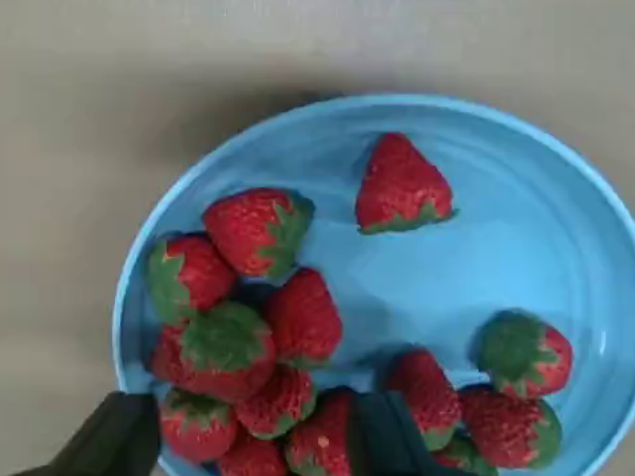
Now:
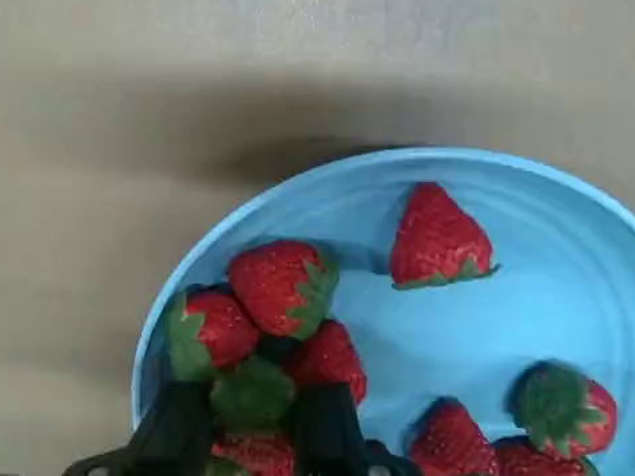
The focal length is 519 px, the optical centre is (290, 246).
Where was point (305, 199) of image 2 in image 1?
[277, 148]
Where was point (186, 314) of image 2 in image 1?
[166, 258]
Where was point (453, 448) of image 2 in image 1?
[421, 394]
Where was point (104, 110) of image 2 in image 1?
[85, 62]
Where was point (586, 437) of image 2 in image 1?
[542, 378]
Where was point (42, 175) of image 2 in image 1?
[26, 126]
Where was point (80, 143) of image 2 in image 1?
[63, 95]
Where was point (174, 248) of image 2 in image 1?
[154, 197]
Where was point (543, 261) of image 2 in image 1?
[504, 210]
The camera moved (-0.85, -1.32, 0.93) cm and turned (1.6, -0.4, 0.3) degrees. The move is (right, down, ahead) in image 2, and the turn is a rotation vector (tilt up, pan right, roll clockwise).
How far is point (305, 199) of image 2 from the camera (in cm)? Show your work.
Match in image 1: (277, 148)
Lens distortion: small
With the camera's turn undone = (277, 148) rotated by (-1.6, 0.4, -0.3) degrees = (280, 163)
Shift in y = 163 - 199 = -36 px
Pixels from centre = 163 - 246 = -83 px
Depth = (focal length · move down - pixels from centre · move ahead) / shift = (519 · (-1.32) - (-83) · 0.93) / (-36) = (-685.08 - (-77.19)) / (-36) = -607.89 / (-36) = 16.9 cm
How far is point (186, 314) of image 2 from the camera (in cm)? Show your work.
Match in image 1: (166, 258)
Lens distortion: small
With the camera's turn undone = (166, 258) rotated by (-1.6, 0.4, -0.3) degrees = (170, 273)
Shift in y = 273 - 314 = -41 px
Pixels from centre = 273 - 246 = 27 px
Depth = (focal length · move down - pixels from centre · move ahead) / shift = (519 · (-1.32) - 27 · 0.93) / (-41) = (-685.08 - 25.11) / (-41) = -710.19 / (-41) = 17.3 cm
